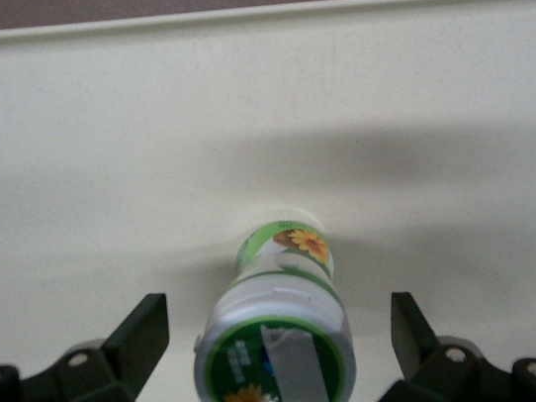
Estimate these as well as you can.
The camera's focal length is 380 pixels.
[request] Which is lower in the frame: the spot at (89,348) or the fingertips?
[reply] The spot at (89,348).
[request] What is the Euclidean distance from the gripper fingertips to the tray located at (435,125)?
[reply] 112 mm.
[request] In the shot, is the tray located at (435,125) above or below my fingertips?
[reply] Above.
